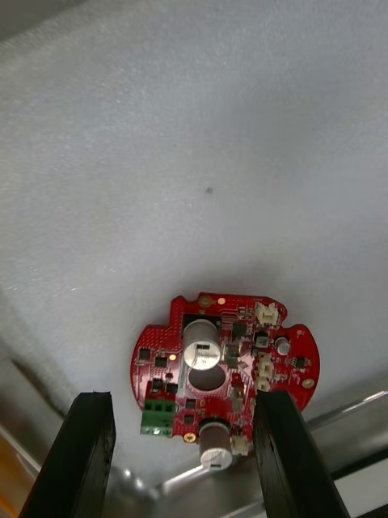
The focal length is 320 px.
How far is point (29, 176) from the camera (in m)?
0.116
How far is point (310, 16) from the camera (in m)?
0.111
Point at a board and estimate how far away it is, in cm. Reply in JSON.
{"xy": [227, 368], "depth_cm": 15.0}
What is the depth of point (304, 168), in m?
0.130
